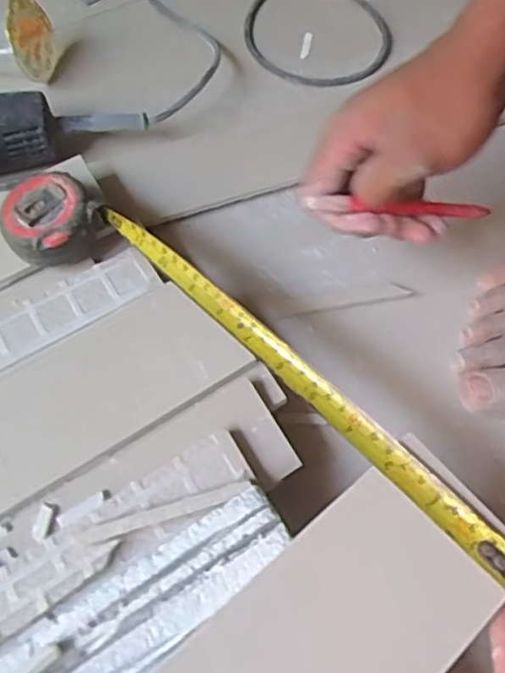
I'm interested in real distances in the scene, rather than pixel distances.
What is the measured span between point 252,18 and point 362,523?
0.48m

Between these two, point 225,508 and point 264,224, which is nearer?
point 225,508

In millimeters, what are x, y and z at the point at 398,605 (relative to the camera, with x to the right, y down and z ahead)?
(64, 115, 303)

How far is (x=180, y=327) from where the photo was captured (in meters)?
0.40

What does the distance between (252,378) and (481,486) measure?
15.1cm

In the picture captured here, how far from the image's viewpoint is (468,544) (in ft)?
1.02

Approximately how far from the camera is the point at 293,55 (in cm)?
57.4

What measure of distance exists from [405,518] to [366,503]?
0.02 m

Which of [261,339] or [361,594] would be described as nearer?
[361,594]

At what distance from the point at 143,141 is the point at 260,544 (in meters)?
0.34

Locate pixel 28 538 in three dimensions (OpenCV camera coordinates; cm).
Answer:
(-11.4, 10.0, 34.9)

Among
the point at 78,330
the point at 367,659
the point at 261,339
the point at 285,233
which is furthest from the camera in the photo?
the point at 285,233

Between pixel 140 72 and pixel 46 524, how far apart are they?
405 millimetres

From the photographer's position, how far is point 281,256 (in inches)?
18.78

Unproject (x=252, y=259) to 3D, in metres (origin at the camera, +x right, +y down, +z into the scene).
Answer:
(0.000, -0.058, 0.477)

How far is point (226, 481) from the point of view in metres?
0.36

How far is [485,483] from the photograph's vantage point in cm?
40.2

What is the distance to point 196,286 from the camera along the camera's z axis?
389 millimetres

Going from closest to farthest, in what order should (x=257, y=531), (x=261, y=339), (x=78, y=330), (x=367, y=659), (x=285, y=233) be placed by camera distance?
(x=367, y=659) → (x=257, y=531) → (x=261, y=339) → (x=78, y=330) → (x=285, y=233)

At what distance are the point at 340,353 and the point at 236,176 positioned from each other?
0.557 feet

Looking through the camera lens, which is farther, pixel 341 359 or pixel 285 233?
pixel 285 233

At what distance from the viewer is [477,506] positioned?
12.66 inches

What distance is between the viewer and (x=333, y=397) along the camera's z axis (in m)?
0.35
